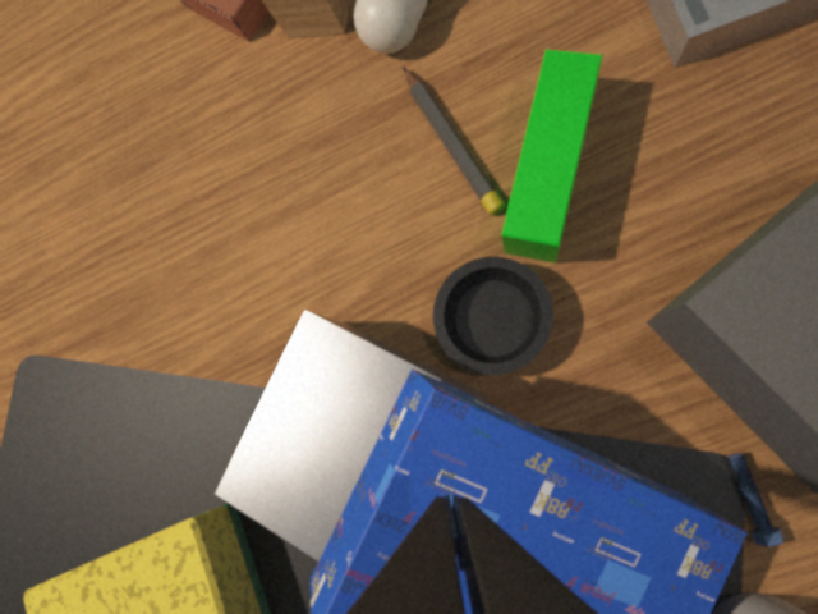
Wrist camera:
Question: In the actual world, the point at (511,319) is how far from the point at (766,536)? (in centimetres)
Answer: 12.7

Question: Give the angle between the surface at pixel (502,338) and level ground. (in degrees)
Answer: 0

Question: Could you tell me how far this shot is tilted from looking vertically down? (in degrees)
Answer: 15

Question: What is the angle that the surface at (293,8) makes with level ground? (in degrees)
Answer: 90

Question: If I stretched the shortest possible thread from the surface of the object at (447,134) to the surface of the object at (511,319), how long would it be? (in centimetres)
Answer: 2.5

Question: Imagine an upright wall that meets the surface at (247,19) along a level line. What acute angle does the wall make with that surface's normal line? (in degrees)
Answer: 90

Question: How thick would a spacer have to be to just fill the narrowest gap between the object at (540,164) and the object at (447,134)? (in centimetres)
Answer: 0.5

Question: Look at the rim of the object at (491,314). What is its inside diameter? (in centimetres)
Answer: 4.2

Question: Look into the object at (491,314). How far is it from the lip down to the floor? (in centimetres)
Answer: 1.3

